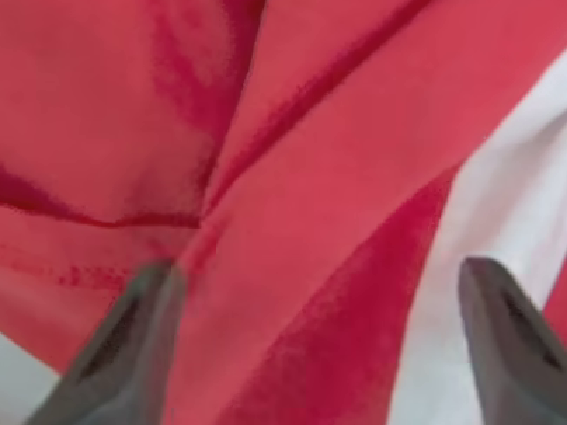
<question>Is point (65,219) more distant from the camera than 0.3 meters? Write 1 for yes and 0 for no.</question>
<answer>0</answer>
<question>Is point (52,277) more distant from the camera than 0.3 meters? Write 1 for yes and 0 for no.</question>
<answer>0</answer>
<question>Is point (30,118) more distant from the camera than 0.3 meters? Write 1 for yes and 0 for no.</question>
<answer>0</answer>
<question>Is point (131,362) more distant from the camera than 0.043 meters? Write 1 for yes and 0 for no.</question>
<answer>1</answer>
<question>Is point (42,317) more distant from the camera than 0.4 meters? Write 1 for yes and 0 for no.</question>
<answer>0</answer>
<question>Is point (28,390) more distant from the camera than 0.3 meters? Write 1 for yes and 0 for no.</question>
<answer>0</answer>
